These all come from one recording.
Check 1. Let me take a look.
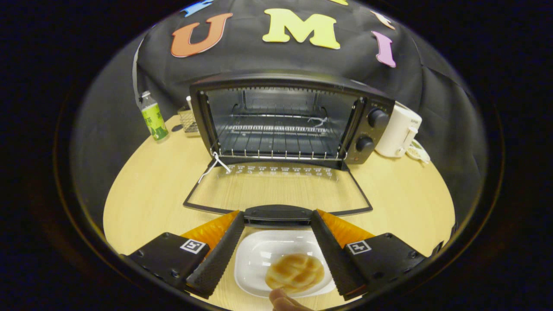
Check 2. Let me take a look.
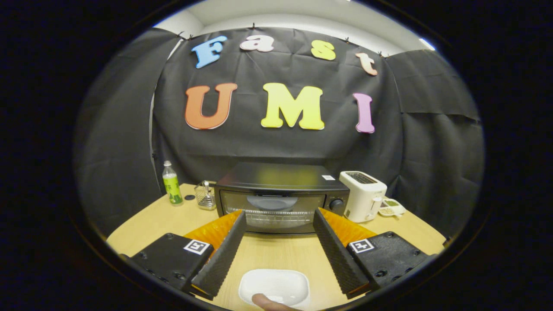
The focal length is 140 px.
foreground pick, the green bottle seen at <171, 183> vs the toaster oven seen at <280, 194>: The toaster oven
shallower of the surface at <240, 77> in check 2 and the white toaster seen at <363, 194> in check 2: The white toaster seen at <363, 194> in check 2
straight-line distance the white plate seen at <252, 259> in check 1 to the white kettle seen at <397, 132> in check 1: 40.7 cm
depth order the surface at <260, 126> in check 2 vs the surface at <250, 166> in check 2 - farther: The surface at <260, 126> in check 2
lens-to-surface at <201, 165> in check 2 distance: 66.5 cm
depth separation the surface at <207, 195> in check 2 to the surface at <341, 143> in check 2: 28.4 cm
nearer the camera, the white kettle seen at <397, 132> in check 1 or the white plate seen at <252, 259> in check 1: The white plate
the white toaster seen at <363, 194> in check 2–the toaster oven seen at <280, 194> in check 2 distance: 26.2 cm
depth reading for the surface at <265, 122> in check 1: 33.5 cm
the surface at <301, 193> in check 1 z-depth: 23.6 cm
